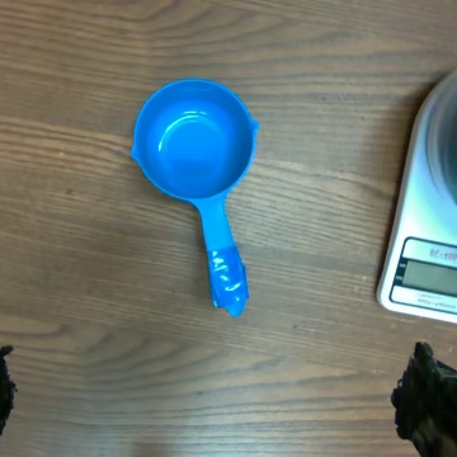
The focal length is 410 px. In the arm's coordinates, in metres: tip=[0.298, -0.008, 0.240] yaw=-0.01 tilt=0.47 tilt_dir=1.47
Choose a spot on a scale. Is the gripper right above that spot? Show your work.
Scale: at (456, 279)
Where the gripper would land: (197, 273)
Gap right in the picture ≈ 0.210 m
Gap up in the picture ≈ -0.002 m
Picture right, in the arm's axes = (cos(yaw), sin(yaw)) = (cos(-0.01), sin(-0.01)) = (1.000, -0.010)
Picture up, in the arm's axes = (-sin(yaw), cos(yaw)) = (0.010, 1.000)
Move = gap right * picture right + gap up * picture up = 0.210 * (1.000, -0.010) + (-0.002) * (0.010, 1.000) = (0.210, -0.004) m
New position = tip + move = (0.298, -0.008) + (0.210, -0.004) = (0.508, -0.012) m
Length of the move = sqrt(0.210^2 + (-0.004)^2) = 0.210 m
Lined up (within 0.02 m)? 0.210 >= 0.02, so no
